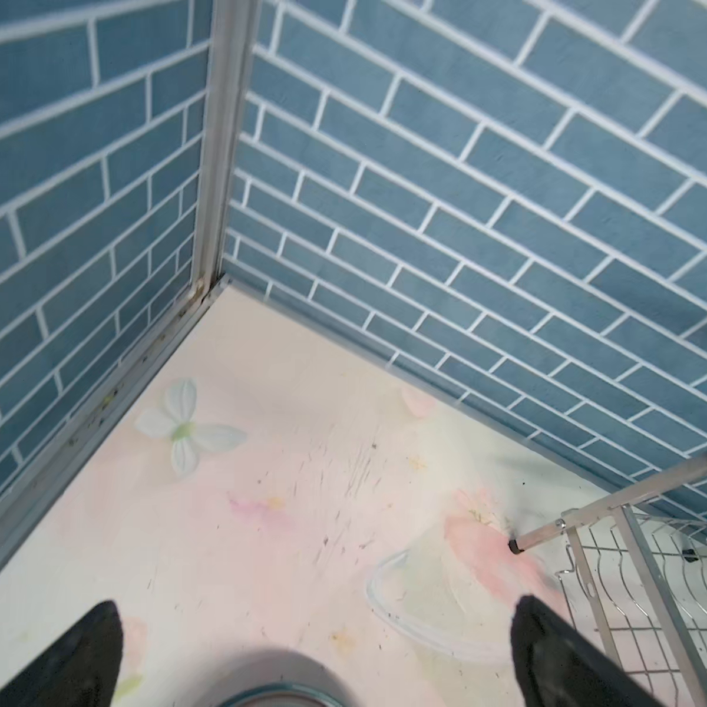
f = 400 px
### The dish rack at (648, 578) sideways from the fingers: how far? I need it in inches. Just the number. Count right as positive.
11.0

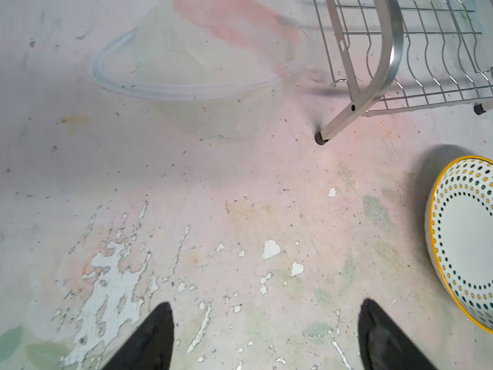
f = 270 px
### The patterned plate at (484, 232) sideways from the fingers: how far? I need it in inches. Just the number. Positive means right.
12.0

